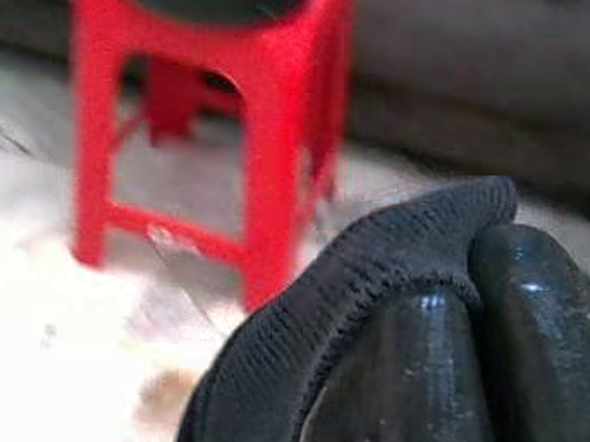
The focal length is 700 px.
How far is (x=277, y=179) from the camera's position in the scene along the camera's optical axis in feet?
2.762

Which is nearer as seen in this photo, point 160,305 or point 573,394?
point 573,394

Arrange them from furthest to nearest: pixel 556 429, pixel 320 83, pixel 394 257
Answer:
pixel 320 83
pixel 394 257
pixel 556 429

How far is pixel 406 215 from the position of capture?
9.0 centimetres

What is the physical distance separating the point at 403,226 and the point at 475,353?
0.025 m

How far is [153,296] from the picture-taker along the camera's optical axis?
100.9 centimetres

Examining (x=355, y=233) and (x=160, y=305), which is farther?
(x=160, y=305)

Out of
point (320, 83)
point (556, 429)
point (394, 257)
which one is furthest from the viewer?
point (320, 83)

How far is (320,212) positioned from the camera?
3.792 feet

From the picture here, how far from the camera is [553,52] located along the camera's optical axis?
3.119 feet

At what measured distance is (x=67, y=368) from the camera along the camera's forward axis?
91.4cm

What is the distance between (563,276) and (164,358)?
90.3cm

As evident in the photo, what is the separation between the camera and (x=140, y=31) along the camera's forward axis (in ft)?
2.638

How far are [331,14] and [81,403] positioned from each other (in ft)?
1.849

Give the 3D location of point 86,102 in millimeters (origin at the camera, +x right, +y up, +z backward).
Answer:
(-245, 140, -864)

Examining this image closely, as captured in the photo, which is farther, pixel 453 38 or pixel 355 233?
pixel 453 38

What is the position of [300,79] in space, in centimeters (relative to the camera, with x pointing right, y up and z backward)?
(0.8, 15.4, -78.3)

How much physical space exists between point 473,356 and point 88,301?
3.229ft

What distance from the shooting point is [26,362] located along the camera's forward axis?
917 mm

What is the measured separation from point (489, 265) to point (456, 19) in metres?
0.947

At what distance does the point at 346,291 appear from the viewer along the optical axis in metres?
0.077

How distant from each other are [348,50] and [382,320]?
1.002 m

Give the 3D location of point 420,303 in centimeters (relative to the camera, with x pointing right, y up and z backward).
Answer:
(1.3, -0.8, -6.9)
